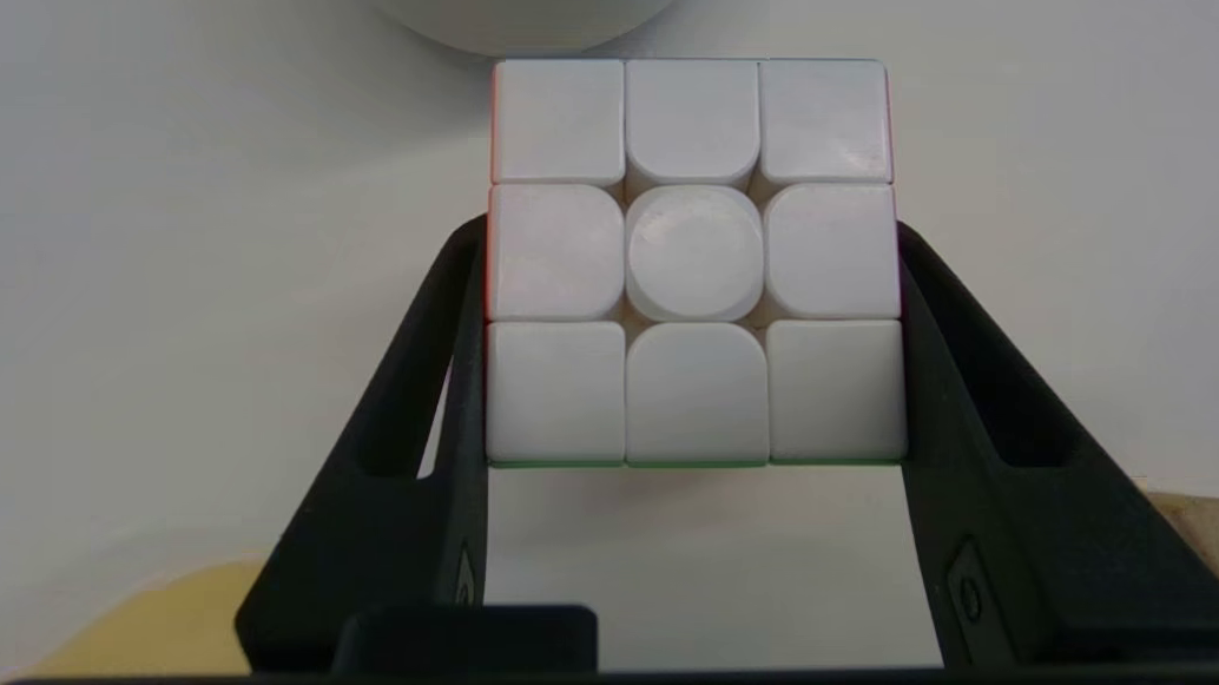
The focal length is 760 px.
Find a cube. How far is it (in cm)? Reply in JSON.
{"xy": [836, 359], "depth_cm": 10.7}
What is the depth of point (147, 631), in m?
0.16
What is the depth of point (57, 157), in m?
0.20
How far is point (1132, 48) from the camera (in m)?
0.20
